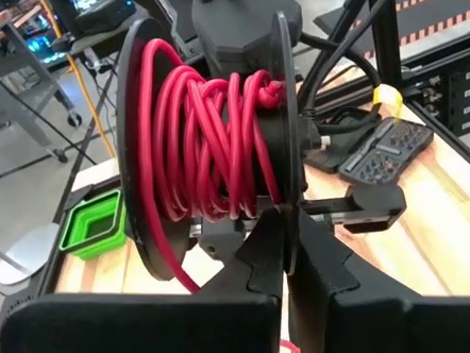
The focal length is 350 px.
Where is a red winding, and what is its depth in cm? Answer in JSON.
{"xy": [196, 149], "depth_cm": 9.9}
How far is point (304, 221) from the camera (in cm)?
9.4
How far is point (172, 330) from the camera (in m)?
0.035
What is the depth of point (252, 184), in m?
0.099
